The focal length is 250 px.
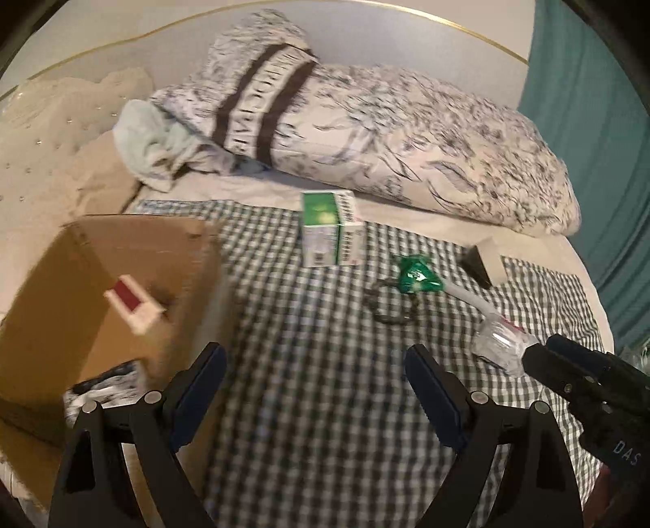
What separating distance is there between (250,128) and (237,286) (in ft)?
0.906

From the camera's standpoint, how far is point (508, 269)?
0.365 meters

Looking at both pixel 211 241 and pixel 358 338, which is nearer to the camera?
pixel 211 241

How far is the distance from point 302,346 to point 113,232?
0.806 feet

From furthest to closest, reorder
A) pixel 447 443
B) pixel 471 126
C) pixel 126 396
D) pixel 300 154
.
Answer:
pixel 471 126 > pixel 300 154 > pixel 126 396 > pixel 447 443

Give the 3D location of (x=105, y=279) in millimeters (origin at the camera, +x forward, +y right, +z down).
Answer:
(256, -289, 1)

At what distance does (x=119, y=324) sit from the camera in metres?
0.259

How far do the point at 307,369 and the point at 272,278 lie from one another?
13.5 cm

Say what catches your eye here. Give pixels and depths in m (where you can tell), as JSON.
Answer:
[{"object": "open cardboard box", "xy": [122, 284], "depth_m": 0.181}, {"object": "teal curtain", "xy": [589, 162]}, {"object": "green wrapper", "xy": [417, 278], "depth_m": 0.326}, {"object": "green-and-white checked cloth", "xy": [325, 366], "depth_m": 0.261}, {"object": "clear plastic packet", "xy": [501, 343]}, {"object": "green-and-white carton", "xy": [330, 229], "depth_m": 0.305}]

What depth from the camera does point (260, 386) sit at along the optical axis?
0.240 meters

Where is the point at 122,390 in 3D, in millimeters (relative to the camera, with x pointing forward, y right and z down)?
(169, -186, 108)

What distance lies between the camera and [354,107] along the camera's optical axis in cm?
36.0

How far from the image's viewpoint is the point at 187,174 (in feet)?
1.747

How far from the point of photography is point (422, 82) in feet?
1.515

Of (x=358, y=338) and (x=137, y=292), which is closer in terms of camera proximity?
(x=137, y=292)

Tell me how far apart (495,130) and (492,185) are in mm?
286

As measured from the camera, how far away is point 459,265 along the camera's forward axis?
15.05 inches

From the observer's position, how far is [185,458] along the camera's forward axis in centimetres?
13.6
